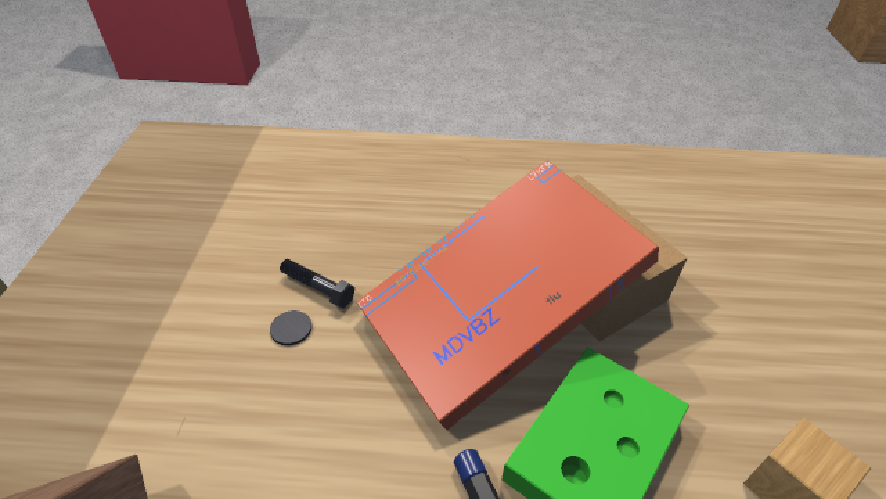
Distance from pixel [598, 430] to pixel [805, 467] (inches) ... 2.8 inches
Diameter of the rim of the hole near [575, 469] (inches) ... 0.4 inches
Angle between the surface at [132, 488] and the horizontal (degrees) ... 90°
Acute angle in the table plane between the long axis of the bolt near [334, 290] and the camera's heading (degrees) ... 60°
